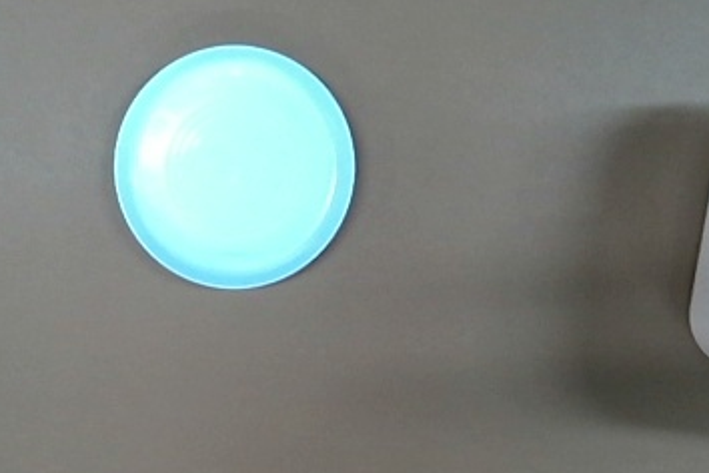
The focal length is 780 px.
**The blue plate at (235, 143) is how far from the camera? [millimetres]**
around 602 millimetres

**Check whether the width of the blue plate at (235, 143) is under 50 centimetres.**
yep

